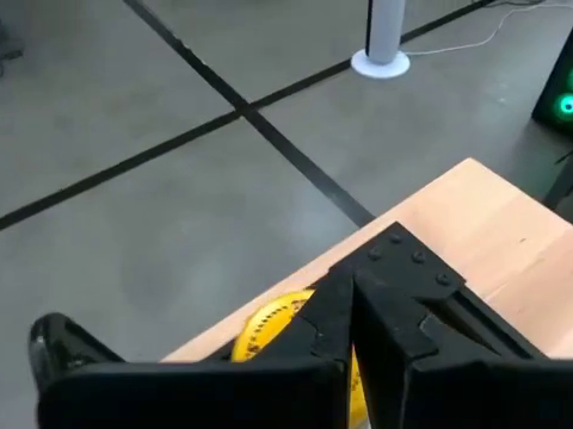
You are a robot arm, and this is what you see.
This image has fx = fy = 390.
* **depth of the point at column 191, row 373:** 3.6 cm
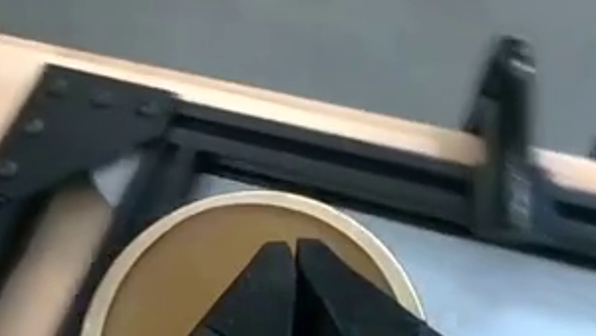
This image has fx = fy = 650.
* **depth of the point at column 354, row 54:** 134.0 cm
